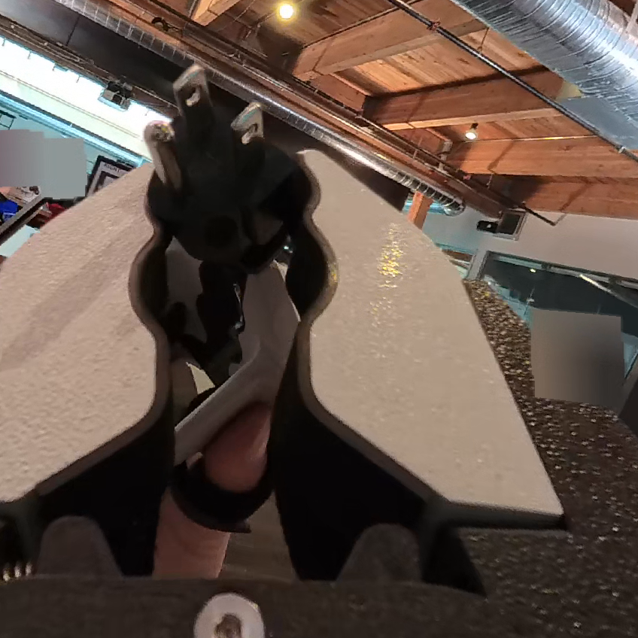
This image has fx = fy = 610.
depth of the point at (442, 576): 7.1 cm
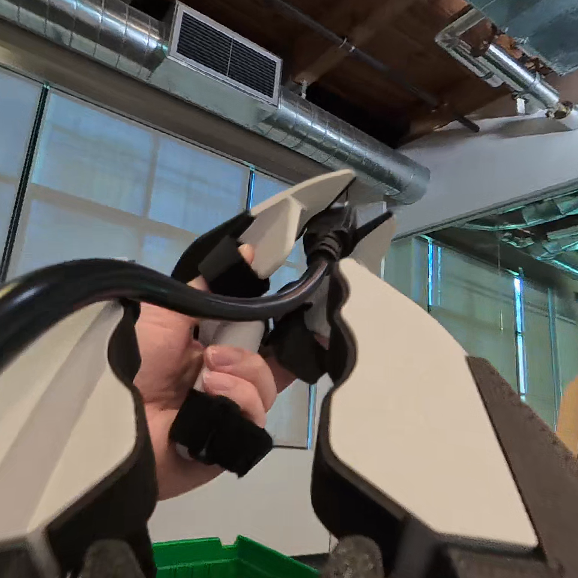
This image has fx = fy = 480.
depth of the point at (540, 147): 311.6 cm
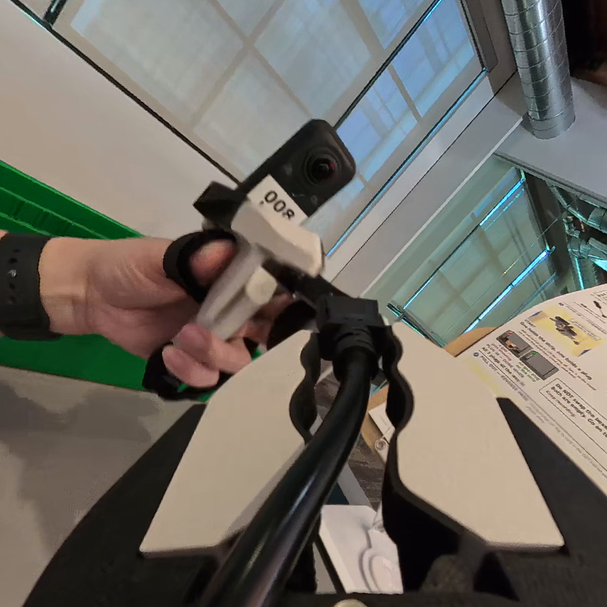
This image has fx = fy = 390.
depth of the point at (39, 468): 32.1 cm
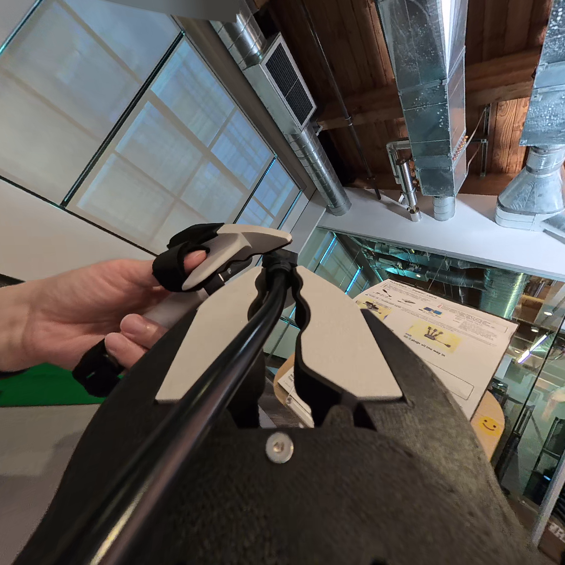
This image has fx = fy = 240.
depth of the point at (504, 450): 385.2 cm
